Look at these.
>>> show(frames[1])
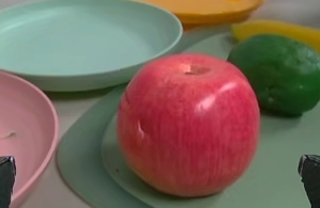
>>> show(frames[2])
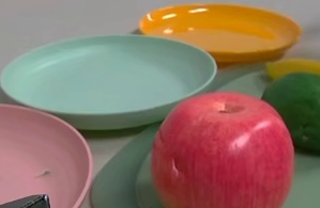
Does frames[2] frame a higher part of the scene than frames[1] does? Yes.
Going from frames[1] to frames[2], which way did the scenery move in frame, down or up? Down.
